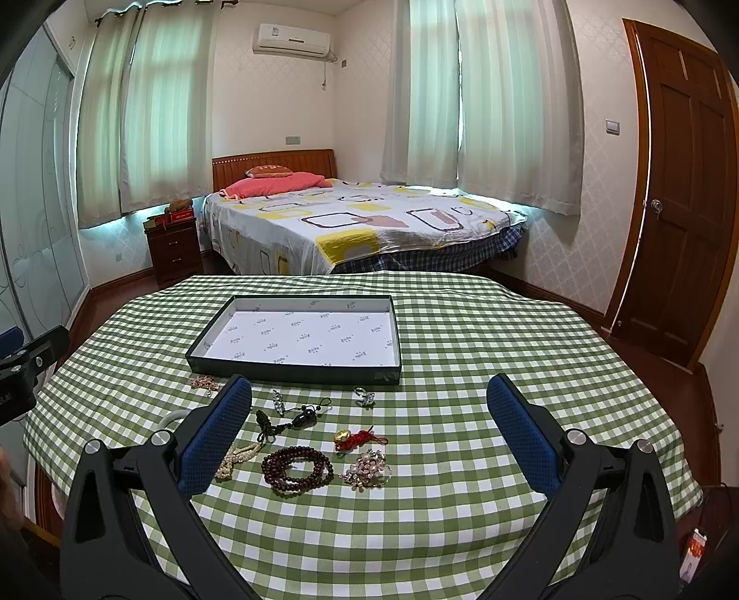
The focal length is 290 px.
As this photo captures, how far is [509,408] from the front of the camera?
0.296ft

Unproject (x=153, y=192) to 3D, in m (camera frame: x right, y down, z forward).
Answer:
(-1.875, -0.918, 1.818)

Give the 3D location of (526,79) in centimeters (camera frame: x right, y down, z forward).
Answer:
(96.6, -134.4, 115.9)

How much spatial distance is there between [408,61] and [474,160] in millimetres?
1069

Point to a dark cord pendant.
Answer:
(305, 415)

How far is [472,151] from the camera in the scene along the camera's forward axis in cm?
166.2

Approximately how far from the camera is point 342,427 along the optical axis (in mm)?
320

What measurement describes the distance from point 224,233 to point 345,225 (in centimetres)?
109.7

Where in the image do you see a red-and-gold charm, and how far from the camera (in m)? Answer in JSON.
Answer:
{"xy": [356, 439], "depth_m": 0.294}

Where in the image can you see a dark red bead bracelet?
(297, 469)

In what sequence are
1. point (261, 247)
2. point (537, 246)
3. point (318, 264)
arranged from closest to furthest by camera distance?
point (318, 264) → point (261, 247) → point (537, 246)

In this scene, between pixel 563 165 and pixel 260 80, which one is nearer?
pixel 563 165

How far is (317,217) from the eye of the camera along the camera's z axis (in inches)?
42.48

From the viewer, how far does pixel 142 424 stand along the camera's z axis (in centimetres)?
27.4

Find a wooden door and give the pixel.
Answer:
(679, 185)

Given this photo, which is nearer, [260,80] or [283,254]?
[283,254]

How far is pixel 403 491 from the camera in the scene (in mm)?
240

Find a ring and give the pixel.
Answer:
[364,397]

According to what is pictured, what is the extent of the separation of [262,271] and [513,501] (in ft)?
3.90

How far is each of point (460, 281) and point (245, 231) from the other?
1026 mm

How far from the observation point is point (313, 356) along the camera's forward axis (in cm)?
44.0

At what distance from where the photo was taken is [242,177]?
2.35 meters
